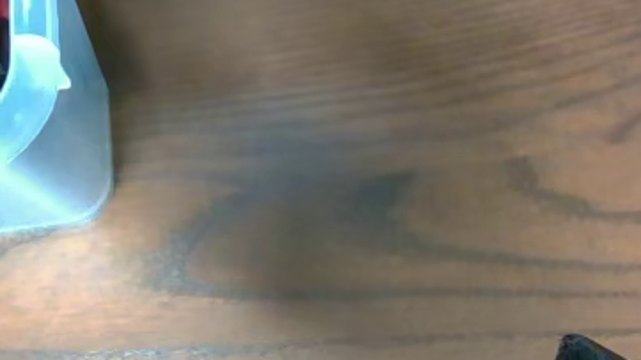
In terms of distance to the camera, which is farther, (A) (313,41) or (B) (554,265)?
(A) (313,41)

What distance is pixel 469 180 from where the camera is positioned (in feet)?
0.919

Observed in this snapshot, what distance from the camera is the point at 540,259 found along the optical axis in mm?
271

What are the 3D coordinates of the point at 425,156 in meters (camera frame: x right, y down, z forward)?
(0.049, -0.011, 0.282)

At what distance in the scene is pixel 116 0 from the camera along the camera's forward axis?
29.6cm

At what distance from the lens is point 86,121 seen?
0.746ft

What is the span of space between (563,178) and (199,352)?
0.186 m

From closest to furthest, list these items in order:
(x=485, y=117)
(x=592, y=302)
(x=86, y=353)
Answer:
(x=86, y=353), (x=592, y=302), (x=485, y=117)

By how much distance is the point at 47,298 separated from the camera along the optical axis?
0.249 m

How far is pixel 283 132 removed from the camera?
0.280 metres

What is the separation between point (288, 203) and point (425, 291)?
0.073 meters

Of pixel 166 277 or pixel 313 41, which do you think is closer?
pixel 166 277

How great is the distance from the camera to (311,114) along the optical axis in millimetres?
284

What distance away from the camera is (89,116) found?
0.772ft

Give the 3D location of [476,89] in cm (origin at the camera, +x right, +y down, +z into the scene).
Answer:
(7.7, -4.5, 29.4)

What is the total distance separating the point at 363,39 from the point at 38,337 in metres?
0.211

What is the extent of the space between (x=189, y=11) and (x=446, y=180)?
0.157 m

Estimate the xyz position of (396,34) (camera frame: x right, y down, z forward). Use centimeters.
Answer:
(3.9, -7.5, 30.0)

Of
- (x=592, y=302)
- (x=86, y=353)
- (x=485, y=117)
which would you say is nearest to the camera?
(x=86, y=353)

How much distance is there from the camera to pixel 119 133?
274 mm

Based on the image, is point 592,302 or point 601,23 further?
point 601,23

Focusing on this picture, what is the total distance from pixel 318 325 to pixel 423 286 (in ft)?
0.164

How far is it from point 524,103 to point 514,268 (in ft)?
0.271
